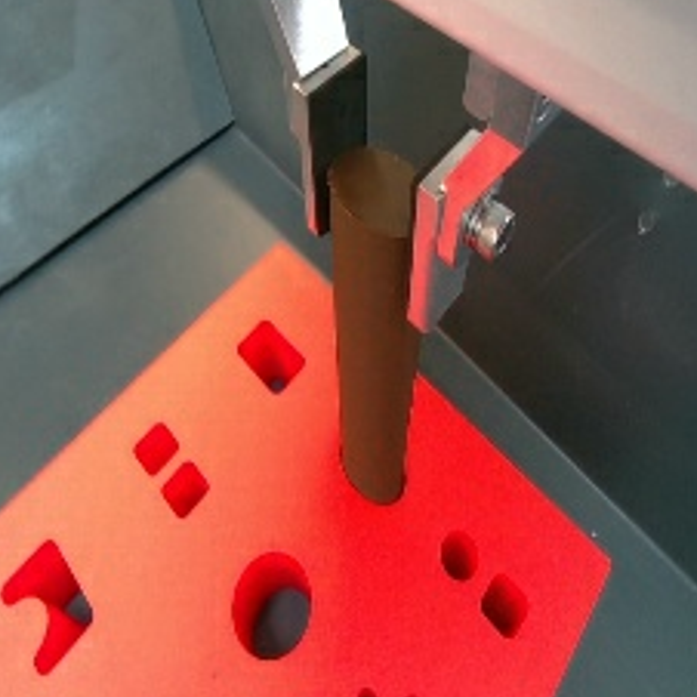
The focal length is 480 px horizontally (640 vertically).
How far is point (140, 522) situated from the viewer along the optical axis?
23.1cm

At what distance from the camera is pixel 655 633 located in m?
0.25

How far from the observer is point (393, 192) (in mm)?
139

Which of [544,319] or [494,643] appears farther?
[544,319]

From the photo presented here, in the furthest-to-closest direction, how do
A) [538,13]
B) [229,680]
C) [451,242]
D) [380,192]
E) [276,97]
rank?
[276,97] > [229,680] > [380,192] > [451,242] > [538,13]

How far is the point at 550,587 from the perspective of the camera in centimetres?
21.6

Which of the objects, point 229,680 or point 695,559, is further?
point 695,559

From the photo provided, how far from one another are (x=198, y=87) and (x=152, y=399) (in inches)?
9.86

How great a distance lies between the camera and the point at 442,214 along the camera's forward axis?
0.11 m

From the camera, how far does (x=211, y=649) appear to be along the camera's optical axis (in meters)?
0.21

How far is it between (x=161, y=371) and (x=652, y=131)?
0.25 m

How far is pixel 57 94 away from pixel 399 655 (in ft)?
1.26

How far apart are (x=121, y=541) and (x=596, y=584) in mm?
221

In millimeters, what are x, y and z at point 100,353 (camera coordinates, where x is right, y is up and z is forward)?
(-171, -2, 333)

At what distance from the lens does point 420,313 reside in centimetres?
13.2

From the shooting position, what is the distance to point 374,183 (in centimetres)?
14.0

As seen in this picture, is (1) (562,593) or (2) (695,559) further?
(2) (695,559)

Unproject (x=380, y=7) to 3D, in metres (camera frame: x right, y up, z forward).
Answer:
(0.021, 0.162, 0.304)

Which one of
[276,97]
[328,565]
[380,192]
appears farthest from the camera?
[276,97]

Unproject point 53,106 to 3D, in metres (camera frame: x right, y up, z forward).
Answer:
(-0.226, 0.139, 0.369)

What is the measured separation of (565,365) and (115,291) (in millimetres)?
312

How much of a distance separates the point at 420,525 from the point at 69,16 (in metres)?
0.39

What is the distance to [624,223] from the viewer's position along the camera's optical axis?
0.776ft
